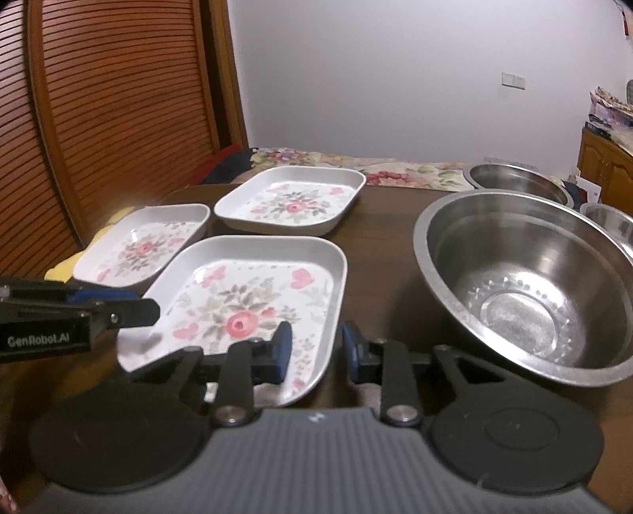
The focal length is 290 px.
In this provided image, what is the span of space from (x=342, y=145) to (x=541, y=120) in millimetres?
1489

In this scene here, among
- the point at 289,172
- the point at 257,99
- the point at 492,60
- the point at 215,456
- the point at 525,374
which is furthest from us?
the point at 257,99

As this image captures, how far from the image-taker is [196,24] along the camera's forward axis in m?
0.807

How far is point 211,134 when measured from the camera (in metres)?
1.104

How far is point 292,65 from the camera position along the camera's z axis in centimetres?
175.0

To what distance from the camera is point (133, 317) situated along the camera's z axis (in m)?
0.148

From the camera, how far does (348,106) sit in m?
1.827

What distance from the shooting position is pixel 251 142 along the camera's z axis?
7.307 feet

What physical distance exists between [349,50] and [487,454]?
210.7cm

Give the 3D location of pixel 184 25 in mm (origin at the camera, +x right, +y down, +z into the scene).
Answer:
(-515, -906, 762)

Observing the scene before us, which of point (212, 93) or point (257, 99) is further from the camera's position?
point (257, 99)

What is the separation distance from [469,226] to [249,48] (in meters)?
2.288

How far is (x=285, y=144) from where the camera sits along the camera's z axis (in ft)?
7.062

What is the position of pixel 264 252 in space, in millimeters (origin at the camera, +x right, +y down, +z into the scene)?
(-44, -7, 239)

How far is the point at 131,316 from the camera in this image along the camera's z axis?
0.481 feet

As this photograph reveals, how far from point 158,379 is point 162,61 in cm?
111.9

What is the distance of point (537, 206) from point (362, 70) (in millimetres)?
1910

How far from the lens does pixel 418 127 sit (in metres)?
1.753

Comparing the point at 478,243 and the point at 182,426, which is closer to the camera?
the point at 182,426

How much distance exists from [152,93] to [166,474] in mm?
1087

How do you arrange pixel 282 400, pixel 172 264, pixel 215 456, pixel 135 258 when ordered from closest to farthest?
pixel 215 456
pixel 282 400
pixel 172 264
pixel 135 258

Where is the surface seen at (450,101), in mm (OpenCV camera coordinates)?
(865, -1039, 1571)

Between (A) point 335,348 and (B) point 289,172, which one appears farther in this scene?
(B) point 289,172
